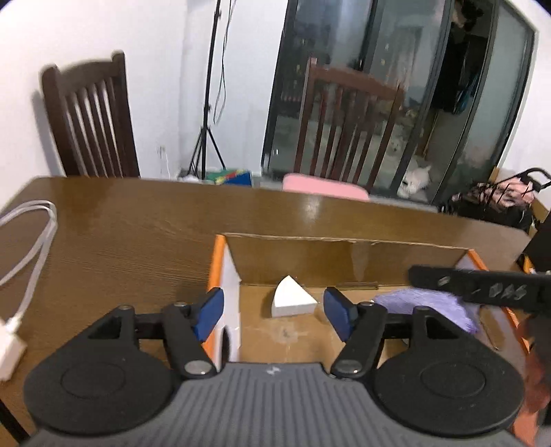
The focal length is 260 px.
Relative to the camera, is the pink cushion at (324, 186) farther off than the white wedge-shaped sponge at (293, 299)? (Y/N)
Y

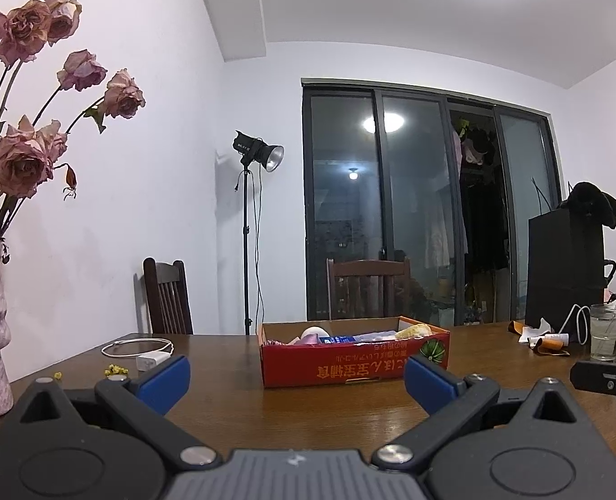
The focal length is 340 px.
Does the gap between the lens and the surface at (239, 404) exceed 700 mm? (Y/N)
N

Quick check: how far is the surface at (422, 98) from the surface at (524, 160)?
1075 mm

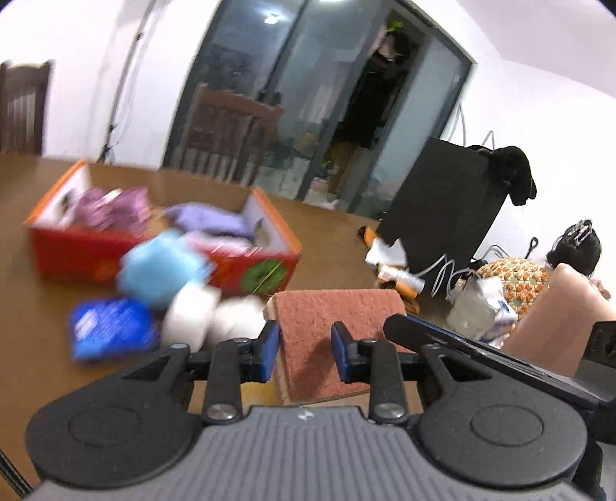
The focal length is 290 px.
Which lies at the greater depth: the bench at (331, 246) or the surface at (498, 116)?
the surface at (498, 116)

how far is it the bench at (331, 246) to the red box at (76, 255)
477 mm

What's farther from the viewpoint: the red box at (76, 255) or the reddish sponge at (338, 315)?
the red box

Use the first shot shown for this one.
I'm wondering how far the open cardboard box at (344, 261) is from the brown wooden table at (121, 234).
284 mm

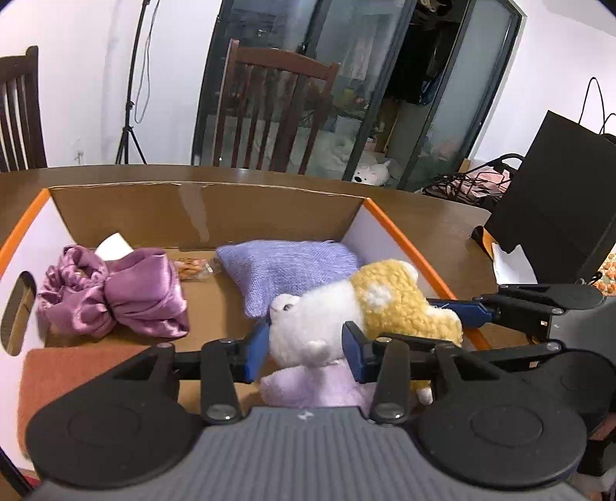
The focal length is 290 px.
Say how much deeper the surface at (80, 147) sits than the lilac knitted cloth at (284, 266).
780 mm

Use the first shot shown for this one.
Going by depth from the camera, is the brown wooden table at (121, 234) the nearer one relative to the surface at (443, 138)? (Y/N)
Y

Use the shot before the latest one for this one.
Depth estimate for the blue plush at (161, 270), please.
238 mm

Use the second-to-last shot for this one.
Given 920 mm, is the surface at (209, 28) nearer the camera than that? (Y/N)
N

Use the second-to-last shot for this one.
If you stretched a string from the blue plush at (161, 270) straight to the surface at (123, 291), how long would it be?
79 mm

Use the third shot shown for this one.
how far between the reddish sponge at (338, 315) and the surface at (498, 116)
3216 mm

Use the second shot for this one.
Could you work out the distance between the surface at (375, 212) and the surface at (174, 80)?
1660 mm

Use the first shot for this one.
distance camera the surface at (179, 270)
275 mm

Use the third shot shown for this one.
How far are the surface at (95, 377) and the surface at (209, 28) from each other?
2039 mm

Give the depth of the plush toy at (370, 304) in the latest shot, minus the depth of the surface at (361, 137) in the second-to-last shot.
-2324 mm

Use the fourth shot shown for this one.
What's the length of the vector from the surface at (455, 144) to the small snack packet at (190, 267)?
2678 mm

